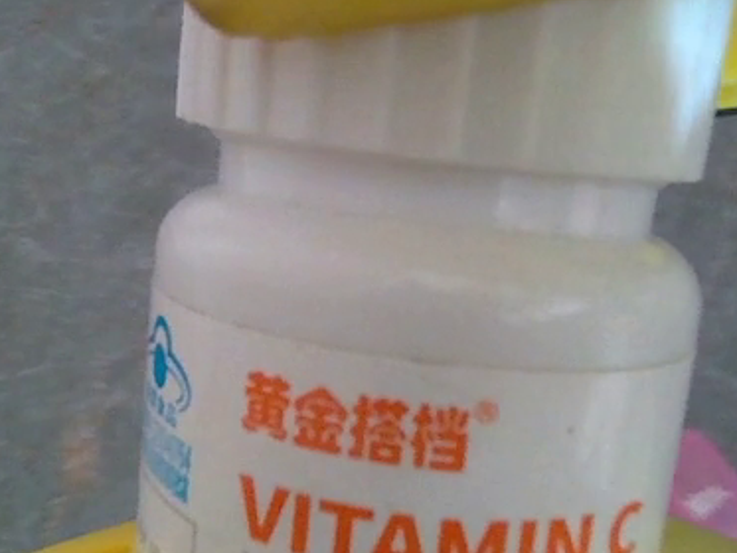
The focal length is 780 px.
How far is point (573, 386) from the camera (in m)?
0.05
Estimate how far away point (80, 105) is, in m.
0.31
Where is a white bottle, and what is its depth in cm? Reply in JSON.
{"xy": [423, 322], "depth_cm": 5.0}
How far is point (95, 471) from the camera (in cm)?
24.5
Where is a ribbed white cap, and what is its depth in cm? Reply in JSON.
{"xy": [591, 85], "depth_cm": 5.0}
